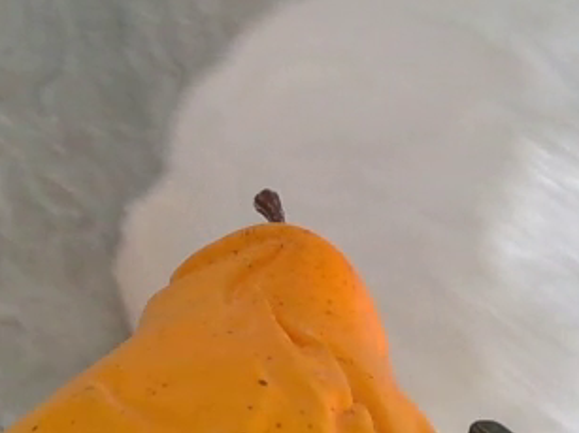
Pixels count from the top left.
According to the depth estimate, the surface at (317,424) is eight centimetres from the camera.
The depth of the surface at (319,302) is ten centimetres.
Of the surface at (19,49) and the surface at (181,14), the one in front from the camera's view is the surface at (19,49).
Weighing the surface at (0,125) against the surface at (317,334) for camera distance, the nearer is the surface at (317,334).
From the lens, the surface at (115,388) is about eight centimetres away.
